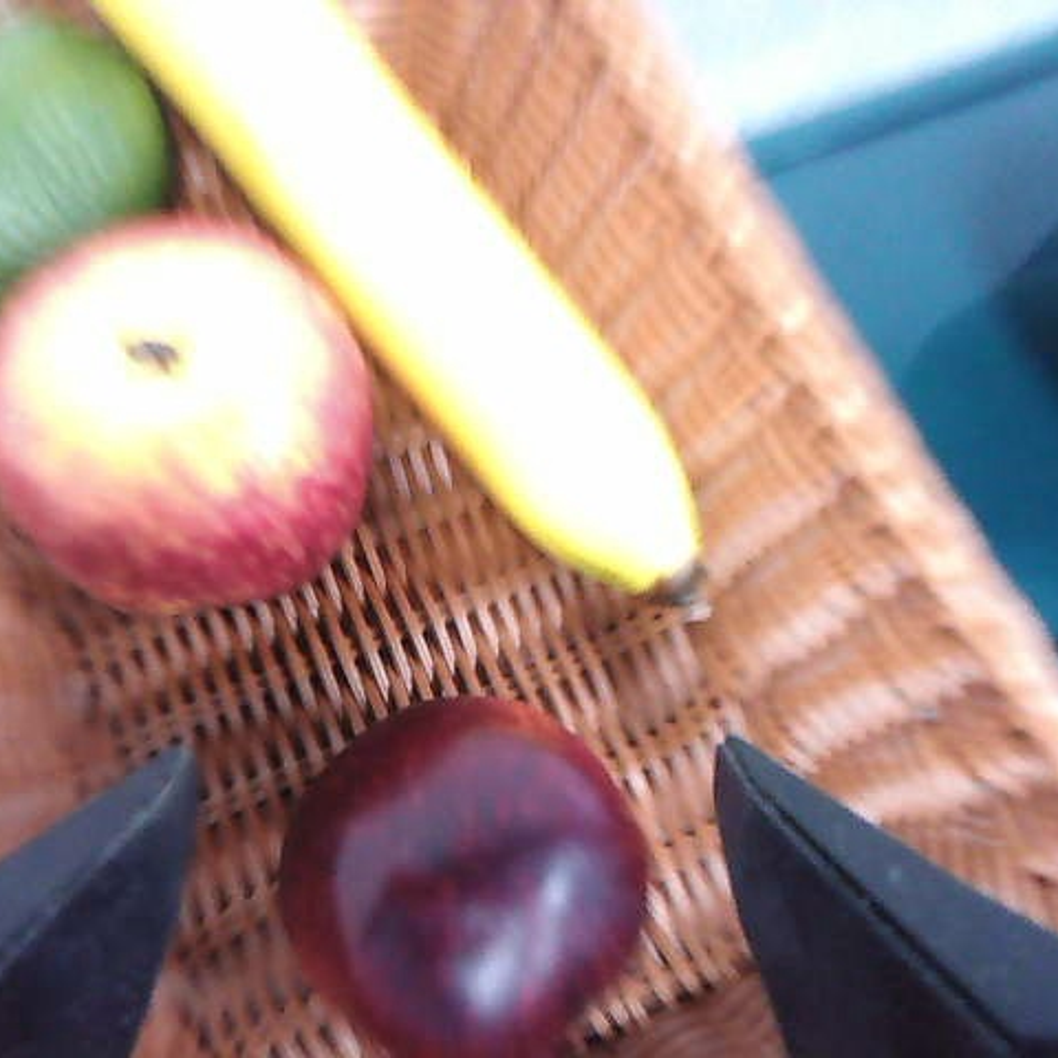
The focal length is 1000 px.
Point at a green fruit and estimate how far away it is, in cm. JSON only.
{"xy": [7, 184], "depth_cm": 19.7}
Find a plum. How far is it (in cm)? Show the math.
Location: (466, 869)
Edges: (327, 770), (601, 992)
Size in pixels = √((601 − 327)² + (992 − 770)²) = 353 px
Physical size ≈ 5.6 cm
Depth = focal length × physical size ÷ size in pixels = 1000 × 5.6 ÷ 353 = 15.9 cm
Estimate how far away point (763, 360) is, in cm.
19.5
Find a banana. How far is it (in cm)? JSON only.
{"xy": [411, 274], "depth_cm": 20.4}
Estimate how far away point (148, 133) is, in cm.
21.1
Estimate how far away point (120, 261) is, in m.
0.177
